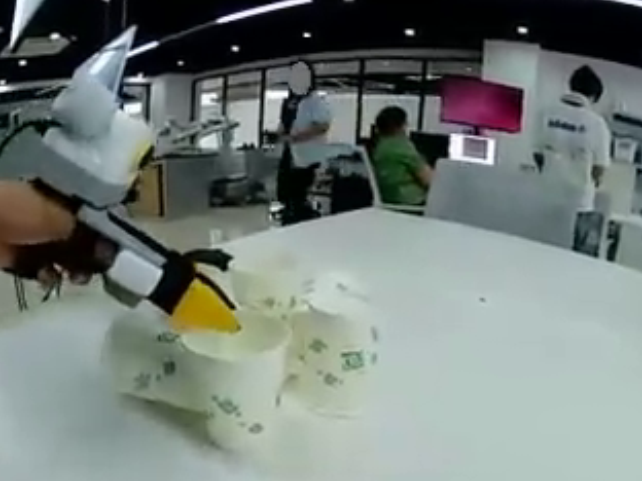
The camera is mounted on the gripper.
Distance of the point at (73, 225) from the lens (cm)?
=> 24.3 cm
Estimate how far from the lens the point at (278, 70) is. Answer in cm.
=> 471.5 cm
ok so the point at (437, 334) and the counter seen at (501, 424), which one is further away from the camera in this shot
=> the point at (437, 334)
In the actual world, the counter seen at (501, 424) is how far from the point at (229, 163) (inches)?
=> 165.3 in
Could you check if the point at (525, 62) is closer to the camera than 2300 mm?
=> nope
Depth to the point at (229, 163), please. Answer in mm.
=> 4237 mm
